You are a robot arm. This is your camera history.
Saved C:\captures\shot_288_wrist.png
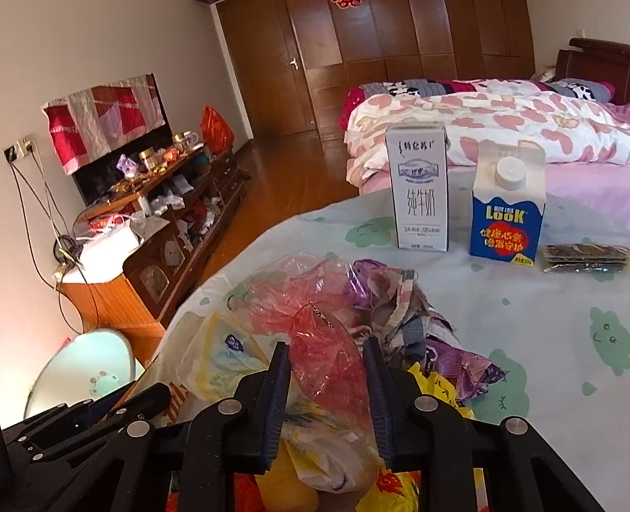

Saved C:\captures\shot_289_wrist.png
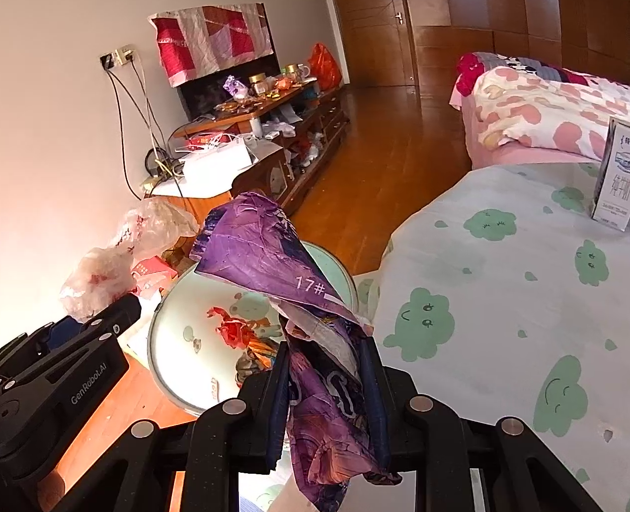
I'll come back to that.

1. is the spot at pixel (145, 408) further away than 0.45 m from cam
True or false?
true
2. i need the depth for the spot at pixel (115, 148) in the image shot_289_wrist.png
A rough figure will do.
Approximately 1.0 m.
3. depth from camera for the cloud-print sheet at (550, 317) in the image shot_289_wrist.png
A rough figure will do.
0.2 m or so.
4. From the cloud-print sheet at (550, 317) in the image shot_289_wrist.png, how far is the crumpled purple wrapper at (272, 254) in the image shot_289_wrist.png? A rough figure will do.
~0.2 m
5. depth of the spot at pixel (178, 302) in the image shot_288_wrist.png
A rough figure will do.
It's roughly 1.3 m from the lens.
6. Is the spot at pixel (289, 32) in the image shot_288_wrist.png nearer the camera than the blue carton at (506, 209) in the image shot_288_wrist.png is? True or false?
false
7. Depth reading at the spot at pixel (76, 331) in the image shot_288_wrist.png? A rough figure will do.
Somewhere near 1.1 m.
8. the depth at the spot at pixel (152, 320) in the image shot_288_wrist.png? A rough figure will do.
It's about 1.1 m away.
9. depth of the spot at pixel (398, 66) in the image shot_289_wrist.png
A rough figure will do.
I'd say 3.1 m.
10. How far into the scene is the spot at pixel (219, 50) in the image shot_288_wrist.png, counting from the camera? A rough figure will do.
Depth: 3.1 m.
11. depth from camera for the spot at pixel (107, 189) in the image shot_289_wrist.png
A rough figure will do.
That's 1.0 m.
